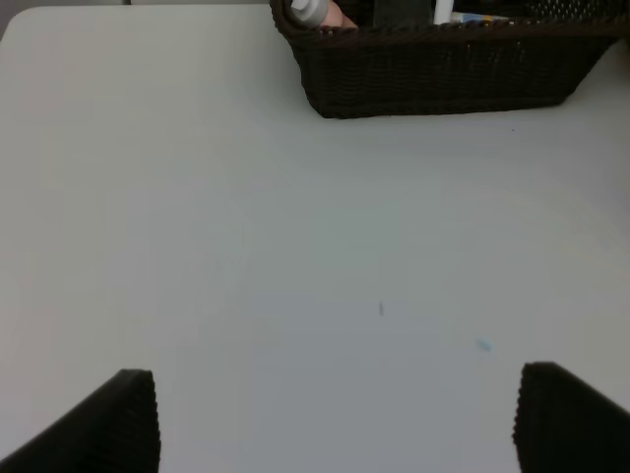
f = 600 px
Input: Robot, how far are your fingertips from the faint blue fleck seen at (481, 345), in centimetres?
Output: 31 centimetres
